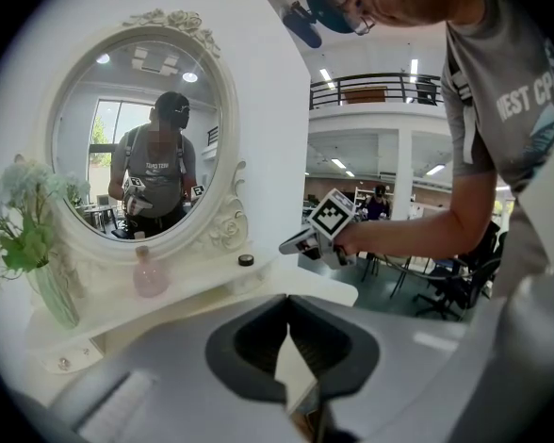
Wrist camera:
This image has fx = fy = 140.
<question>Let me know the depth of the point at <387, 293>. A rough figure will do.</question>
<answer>56 in</answer>
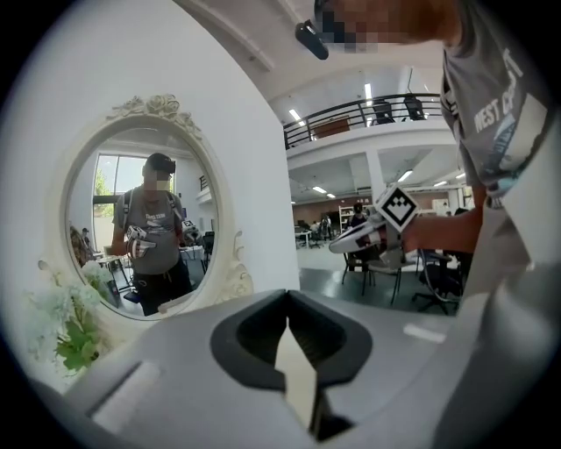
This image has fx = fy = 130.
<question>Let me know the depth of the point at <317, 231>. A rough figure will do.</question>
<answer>203 in</answer>
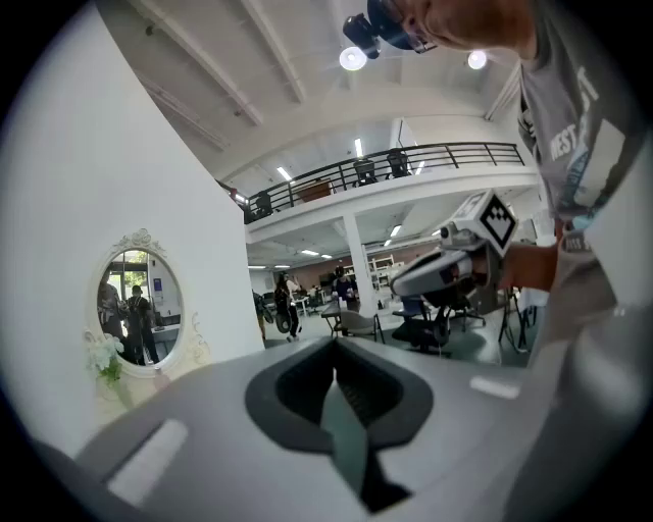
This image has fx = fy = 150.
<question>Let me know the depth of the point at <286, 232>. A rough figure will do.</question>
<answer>135 in</answer>
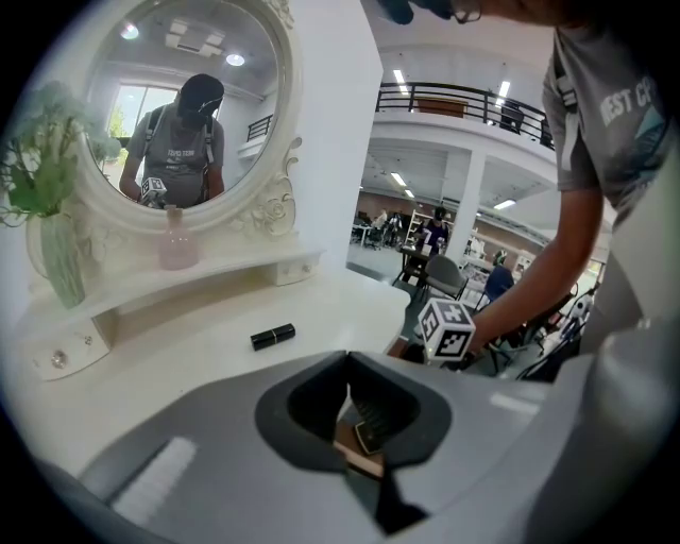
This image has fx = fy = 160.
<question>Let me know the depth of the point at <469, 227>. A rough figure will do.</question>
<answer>78 in</answer>
